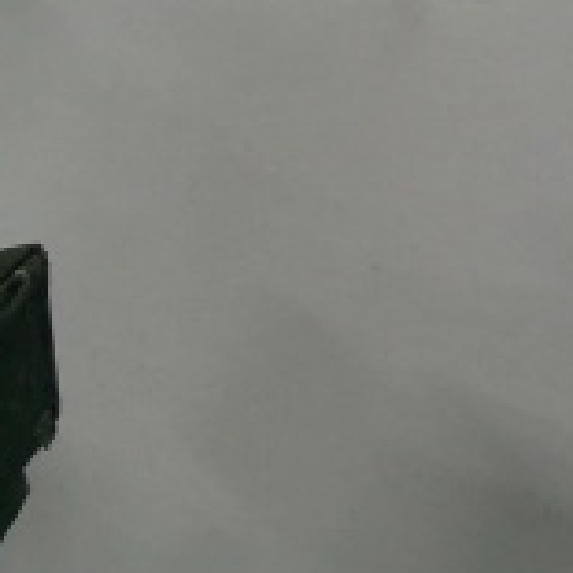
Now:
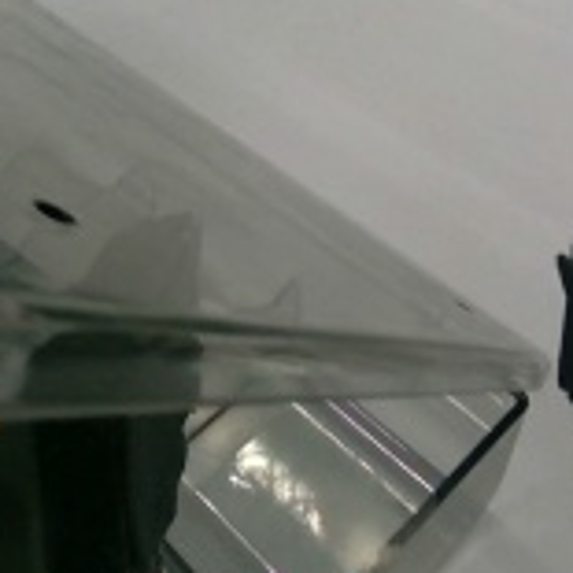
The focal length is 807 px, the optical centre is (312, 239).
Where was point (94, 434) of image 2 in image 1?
on the gripper
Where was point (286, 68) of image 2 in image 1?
out of view
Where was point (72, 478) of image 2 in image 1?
on the gripper
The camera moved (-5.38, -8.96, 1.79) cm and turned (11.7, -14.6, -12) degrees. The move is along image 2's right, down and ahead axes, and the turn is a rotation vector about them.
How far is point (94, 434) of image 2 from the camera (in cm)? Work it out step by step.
Same point in image 1: it moves with the camera, so can't triangulate
Depth by eye ≈ 6.7 cm
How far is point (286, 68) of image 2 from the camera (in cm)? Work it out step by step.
Same point in image 1: out of view, so can't triangulate
Depth by eye ≈ 28.2 cm
